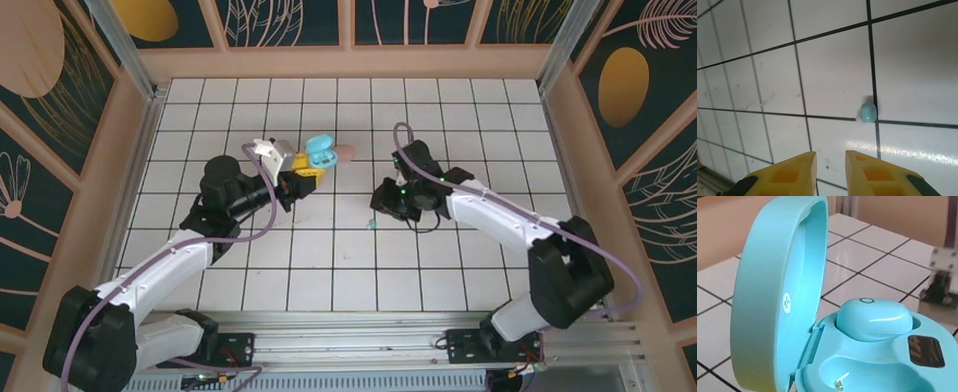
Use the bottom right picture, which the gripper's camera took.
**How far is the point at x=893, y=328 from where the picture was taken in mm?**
99 mm

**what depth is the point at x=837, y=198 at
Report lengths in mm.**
890 mm

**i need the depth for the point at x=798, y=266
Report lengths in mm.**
110 mm

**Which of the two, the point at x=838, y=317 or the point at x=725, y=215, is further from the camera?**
The point at x=725, y=215

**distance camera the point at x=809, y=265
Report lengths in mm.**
115 mm

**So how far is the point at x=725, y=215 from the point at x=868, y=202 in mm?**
354 mm

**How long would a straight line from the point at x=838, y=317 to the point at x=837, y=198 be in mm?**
819 mm

